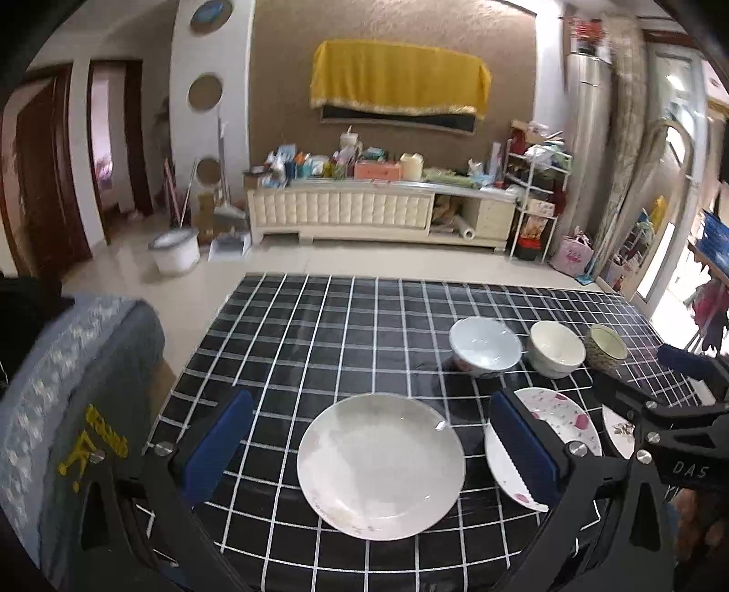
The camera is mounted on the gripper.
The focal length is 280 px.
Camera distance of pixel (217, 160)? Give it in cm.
164.6 cm.

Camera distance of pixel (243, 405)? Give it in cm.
10.1 cm.

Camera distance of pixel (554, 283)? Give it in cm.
155.2 cm.

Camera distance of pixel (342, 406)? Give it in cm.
31.6 cm.

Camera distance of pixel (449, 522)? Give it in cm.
22.7 cm.

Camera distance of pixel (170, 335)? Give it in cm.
100.6 cm.

